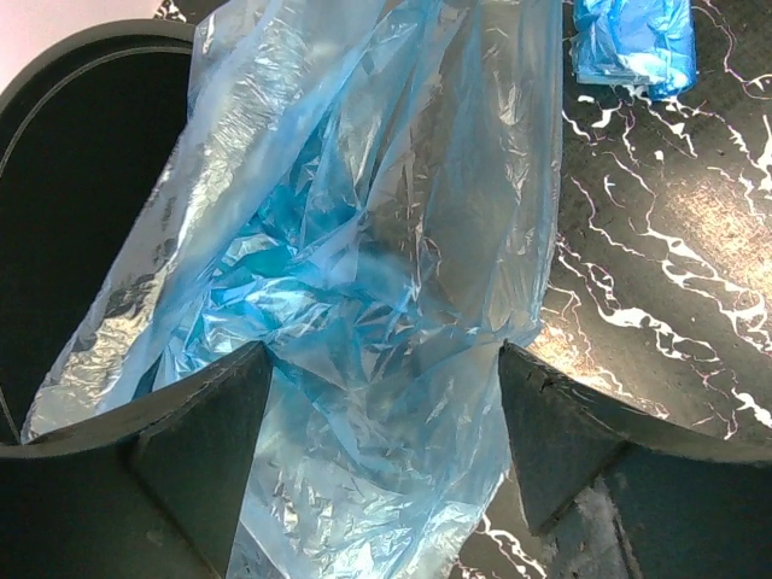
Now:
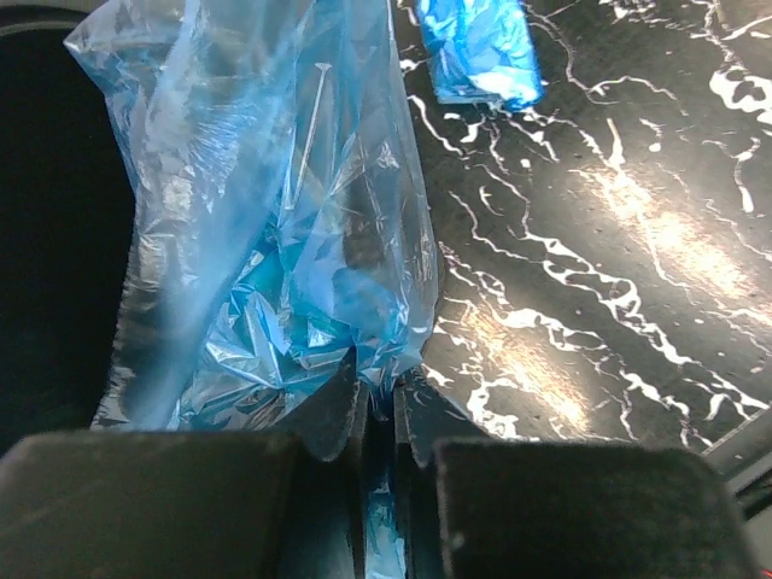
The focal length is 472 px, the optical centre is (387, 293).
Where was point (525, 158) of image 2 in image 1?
[659, 150]
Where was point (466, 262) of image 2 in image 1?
[576, 251]
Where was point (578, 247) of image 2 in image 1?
[704, 250]
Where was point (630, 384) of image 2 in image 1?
[741, 404]
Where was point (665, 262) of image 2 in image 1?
out of view
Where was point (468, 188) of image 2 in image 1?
[592, 175]
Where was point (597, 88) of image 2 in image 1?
[756, 81]
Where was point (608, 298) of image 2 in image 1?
[731, 309]
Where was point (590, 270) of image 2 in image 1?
[714, 277]
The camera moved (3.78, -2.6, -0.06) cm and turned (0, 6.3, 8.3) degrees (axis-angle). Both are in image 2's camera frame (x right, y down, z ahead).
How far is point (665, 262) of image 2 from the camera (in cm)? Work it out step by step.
Match in image 1: out of view, so can't triangulate
Depth ≈ 35.0 cm
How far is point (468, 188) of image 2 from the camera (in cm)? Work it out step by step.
Match in image 1: (592, 175)
Lens distortion: small
With the camera's turn undone = (592, 175) rotated by (0, -6.3, -8.3) degrees = (515, 156)
Disparity in x = 515 - 468 = 47 px
Pixels from centre = 515 - 387 = 128 px
Depth = (focal length · move right - pixels from centre · move ahead) / disparity = (472 · 3.78 - 128 · (-0.06)) / 47 = (1784.16 - (-7.68)) / 47 = 1791.84 / 47 = 38.1 cm
